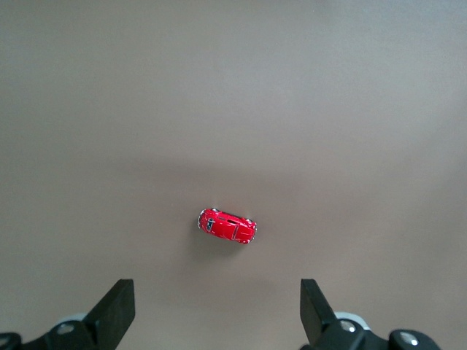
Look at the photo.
Measure the gap from the fingertips to the toy at <228, 226>. Answer in inches. Tell me briefly.
13.9 in away.

